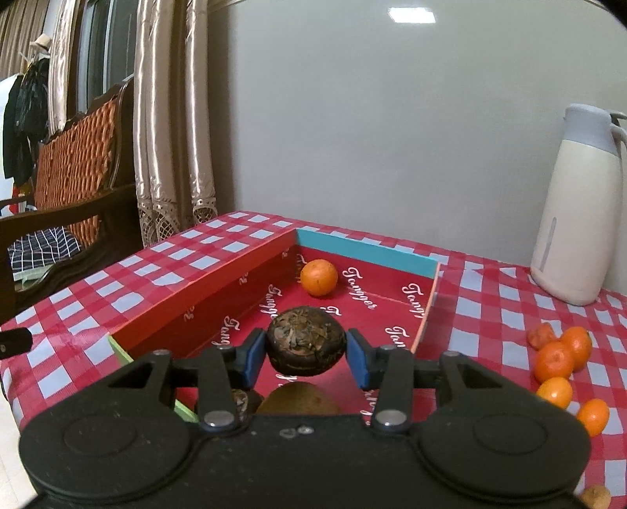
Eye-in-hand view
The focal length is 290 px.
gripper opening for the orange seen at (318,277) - 4.0 cm
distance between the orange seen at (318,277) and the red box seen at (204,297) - 11.4 cm
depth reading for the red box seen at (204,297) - 22.8 cm
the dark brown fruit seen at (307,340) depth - 11.9 cm
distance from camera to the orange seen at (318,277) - 28.9 cm
